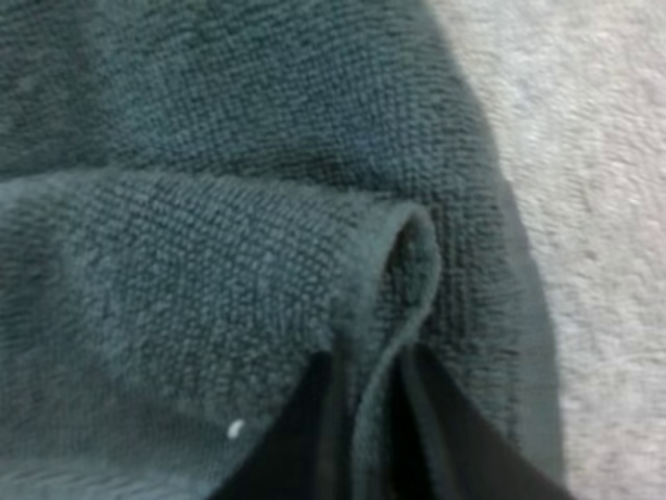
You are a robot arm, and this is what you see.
> How far back from the lens is the spot at pixel <646, 149>? [centimeters] Return JSON.
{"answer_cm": 12.4}
> If I'm looking through this camera, how far away is the spot at pixel <21, 168>? [centimeters] Return JSON.
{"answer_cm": 15.4}
> From where this photo was taken, how far away is the spot at pixel <78, 54>? [centimeters] Return JSON.
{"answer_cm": 15.1}
> please estimate depth for the spot at pixel <68, 171>
[centimeters] Return JSON.
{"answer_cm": 14.9}
> depth of the spot at pixel <123, 98>
[centimeters] Return JSON.
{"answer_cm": 14.8}
> In the actual world, the spot at pixel <123, 98> is how far from the spot at pixel <78, 54>? [centimeters] Return JSON.
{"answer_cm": 1.7}
